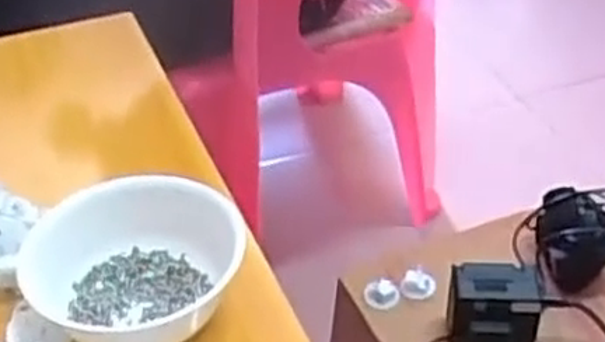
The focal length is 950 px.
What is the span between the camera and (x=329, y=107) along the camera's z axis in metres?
1.531

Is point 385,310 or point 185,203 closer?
point 185,203

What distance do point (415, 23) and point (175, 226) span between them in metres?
0.674

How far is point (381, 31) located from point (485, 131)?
504 mm

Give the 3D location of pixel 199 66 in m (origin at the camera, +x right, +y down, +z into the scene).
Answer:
(-0.114, -0.117, 1.067)

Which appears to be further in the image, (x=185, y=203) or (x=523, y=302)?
(x=523, y=302)

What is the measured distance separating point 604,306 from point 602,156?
805 millimetres

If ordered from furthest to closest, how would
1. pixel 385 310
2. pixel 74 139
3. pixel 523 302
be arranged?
pixel 74 139 → pixel 385 310 → pixel 523 302

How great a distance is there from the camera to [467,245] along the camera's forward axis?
96.2 cm

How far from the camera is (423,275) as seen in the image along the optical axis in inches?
35.98

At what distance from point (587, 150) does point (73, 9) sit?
93.6 cm

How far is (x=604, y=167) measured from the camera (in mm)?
1649

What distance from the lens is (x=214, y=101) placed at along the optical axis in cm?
104.1

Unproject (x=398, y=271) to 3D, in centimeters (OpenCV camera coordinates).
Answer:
(9.4, 9.7, 92.8)

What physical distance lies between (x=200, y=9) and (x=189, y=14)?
16 mm

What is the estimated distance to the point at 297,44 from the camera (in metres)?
1.014

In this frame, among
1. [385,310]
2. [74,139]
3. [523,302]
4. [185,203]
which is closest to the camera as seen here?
[185,203]

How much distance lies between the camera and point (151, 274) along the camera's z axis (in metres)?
0.554

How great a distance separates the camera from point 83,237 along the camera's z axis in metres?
0.560

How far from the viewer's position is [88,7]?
1.060 metres

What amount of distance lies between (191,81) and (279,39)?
0.115 metres

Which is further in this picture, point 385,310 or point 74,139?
point 74,139

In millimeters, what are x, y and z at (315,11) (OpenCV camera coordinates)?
(15, -176, 1044)
